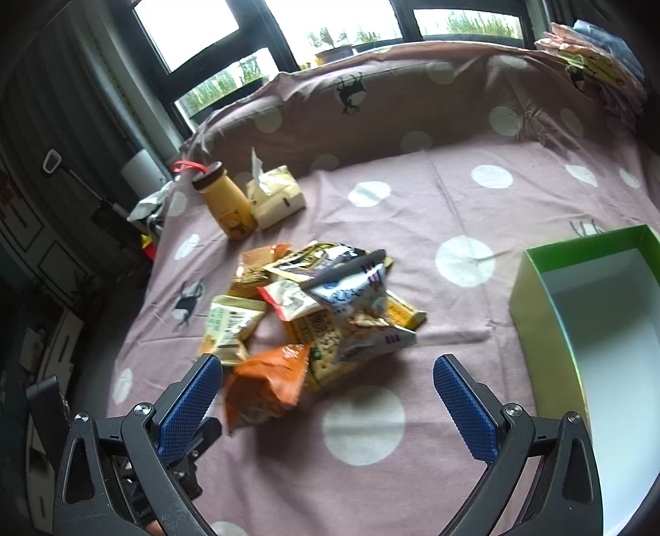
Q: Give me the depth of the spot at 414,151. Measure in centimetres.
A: 42.6 centimetres
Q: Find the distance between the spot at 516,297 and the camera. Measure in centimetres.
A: 17.4 centimetres
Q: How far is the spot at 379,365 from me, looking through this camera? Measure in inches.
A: 8.4 inches
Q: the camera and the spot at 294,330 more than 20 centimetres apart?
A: Yes
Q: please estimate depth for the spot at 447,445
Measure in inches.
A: 5.8 inches
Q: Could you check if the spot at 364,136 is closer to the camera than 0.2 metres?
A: No
